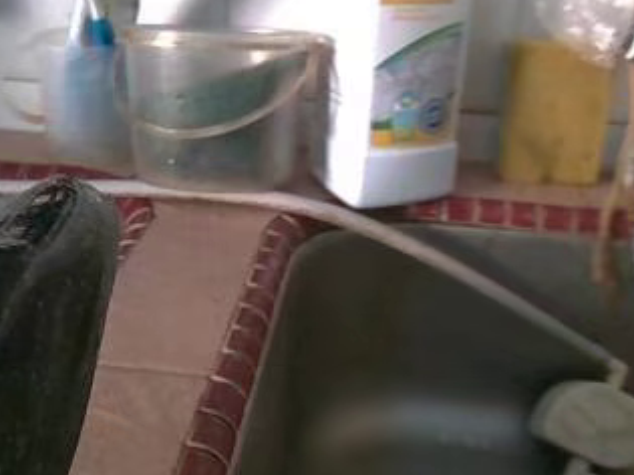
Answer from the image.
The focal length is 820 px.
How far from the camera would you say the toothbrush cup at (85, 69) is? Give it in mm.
494

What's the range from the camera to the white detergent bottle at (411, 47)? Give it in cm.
44.0

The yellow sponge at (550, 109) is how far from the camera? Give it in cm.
50.6

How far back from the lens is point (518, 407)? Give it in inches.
20.7

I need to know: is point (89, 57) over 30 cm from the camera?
Yes

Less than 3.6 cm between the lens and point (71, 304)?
No

